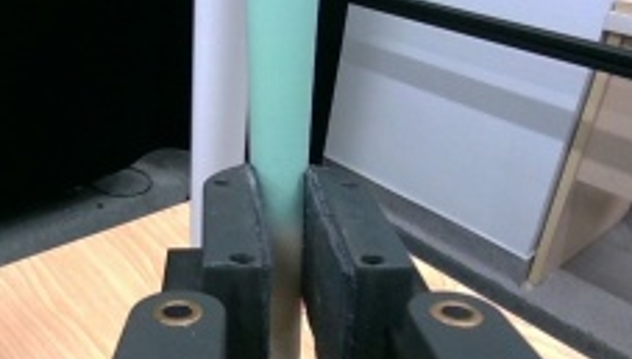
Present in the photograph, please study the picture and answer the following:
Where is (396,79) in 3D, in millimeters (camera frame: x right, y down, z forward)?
(224, -289, 1797)

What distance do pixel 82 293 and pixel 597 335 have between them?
137.5 centimetres

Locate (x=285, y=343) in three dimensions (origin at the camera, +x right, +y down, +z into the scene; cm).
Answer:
(-0.6, 3.2, 11.9)

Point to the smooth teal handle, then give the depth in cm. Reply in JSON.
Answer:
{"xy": [282, 23], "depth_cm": 8.6}

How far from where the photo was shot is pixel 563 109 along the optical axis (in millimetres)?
1503

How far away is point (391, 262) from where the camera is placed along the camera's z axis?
7.8 cm

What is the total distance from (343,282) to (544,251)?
5.577 feet

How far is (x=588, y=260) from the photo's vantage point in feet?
6.107

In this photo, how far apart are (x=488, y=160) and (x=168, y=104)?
932 mm

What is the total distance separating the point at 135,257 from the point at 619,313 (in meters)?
1.434

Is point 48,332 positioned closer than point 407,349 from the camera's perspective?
No

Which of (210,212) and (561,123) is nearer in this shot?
(210,212)

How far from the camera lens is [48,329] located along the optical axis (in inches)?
20.14

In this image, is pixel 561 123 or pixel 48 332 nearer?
pixel 48 332

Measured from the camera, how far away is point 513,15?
59.09 inches

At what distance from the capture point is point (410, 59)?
1750mm

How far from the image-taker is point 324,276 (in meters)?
0.089

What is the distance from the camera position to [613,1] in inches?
53.51
